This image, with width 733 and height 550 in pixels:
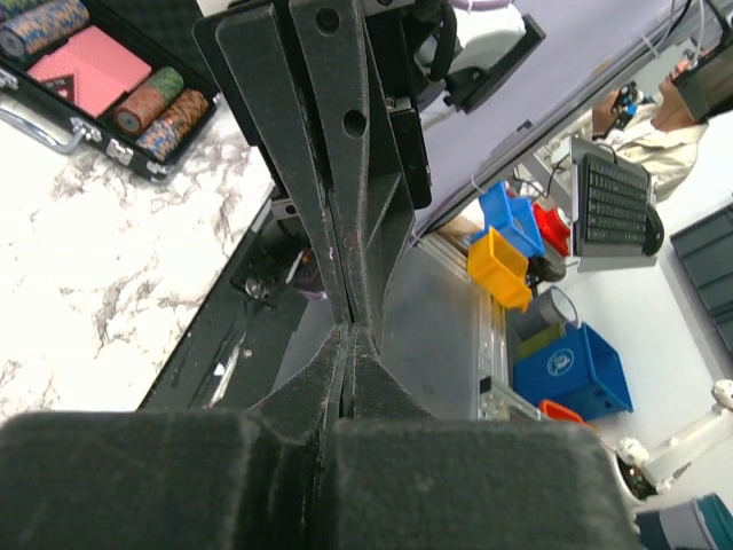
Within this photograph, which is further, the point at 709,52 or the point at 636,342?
the point at 636,342

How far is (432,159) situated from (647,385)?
79.39 inches

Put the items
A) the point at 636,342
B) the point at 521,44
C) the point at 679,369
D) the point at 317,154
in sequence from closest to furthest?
the point at 317,154 < the point at 521,44 < the point at 679,369 < the point at 636,342

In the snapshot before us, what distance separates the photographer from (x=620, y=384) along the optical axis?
222.4 cm

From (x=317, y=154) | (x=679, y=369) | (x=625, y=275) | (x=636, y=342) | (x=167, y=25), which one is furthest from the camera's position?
(x=625, y=275)

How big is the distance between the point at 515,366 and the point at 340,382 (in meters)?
2.624

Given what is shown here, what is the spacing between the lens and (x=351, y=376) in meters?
0.100

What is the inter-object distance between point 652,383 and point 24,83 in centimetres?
258.6

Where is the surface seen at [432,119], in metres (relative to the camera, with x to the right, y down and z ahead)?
(0.076, -0.194, 0.541)

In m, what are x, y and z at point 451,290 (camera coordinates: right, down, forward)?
(0.176, 0.021, 0.960)

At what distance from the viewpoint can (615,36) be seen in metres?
0.671

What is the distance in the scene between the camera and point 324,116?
0.155 meters

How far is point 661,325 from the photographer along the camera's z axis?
2322 millimetres

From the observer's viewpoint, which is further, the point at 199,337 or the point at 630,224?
the point at 630,224

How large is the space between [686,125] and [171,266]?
162.8 cm

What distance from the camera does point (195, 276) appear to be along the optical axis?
1.874 feet

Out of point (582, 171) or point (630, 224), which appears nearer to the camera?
point (582, 171)

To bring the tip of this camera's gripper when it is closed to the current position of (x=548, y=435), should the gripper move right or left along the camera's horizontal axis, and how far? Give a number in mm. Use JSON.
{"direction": "right", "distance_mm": 19}

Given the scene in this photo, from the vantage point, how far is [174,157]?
605 mm

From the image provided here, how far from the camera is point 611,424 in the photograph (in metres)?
2.266

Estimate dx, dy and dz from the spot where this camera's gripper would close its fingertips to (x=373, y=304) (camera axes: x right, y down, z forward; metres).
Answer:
(0.008, -0.010, 0.014)

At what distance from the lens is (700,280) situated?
2232mm

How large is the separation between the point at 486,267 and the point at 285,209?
0.855m

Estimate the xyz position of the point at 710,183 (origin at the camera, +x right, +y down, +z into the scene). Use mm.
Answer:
(1907, -540, 2478)

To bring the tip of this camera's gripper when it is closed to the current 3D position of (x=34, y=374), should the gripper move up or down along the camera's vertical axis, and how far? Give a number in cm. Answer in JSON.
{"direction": "down", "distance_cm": 6.8}

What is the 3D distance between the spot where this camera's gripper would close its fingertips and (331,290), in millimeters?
19

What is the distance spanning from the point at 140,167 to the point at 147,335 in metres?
0.227
